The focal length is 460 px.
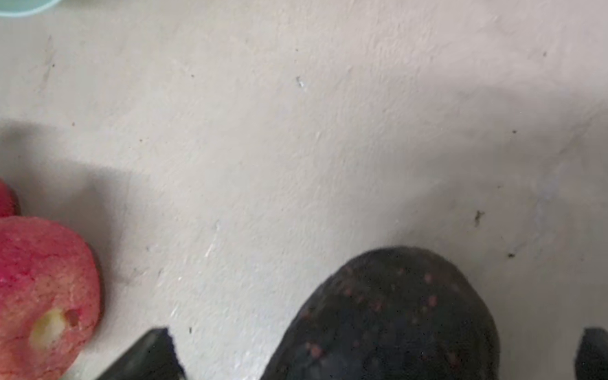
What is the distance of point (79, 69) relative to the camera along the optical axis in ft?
0.727

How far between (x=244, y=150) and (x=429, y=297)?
95mm

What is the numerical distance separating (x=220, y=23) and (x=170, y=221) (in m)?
0.075

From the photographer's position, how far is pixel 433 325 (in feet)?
0.336

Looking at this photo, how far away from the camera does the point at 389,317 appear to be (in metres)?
0.104

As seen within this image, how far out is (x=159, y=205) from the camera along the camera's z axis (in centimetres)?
19.7

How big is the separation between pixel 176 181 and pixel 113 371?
107 millimetres

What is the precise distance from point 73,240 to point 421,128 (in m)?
0.133

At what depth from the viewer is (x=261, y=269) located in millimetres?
174

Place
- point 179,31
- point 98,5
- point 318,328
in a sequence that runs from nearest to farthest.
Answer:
point 318,328 < point 179,31 < point 98,5

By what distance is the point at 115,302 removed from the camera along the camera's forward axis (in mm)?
206

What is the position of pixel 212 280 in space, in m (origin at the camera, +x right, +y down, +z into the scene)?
(-0.031, 0.028, 0.184)

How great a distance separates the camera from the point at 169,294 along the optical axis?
193 mm

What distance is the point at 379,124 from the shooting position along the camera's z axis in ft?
0.502

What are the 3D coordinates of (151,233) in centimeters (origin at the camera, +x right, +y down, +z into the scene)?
(-5.7, 1.3, 19.8)

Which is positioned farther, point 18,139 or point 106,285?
point 18,139

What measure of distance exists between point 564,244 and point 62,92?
0.214 metres

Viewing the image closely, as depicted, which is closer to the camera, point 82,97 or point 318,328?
point 318,328

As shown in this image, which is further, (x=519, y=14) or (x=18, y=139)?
(x=18, y=139)

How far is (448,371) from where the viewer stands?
0.329 feet

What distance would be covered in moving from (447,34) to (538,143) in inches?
1.71

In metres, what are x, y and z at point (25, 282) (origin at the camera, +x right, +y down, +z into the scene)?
(-0.087, 0.025, 0.172)

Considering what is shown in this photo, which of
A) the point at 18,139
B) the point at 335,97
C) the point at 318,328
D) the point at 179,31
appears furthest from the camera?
the point at 18,139
